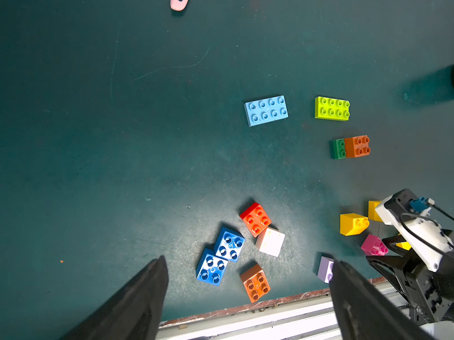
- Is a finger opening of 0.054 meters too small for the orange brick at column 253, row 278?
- No.
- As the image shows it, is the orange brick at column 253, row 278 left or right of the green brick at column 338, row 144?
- Left.
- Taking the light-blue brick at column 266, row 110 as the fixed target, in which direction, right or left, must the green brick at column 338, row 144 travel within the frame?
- Left.
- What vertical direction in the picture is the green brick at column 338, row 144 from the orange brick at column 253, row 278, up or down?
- Up.
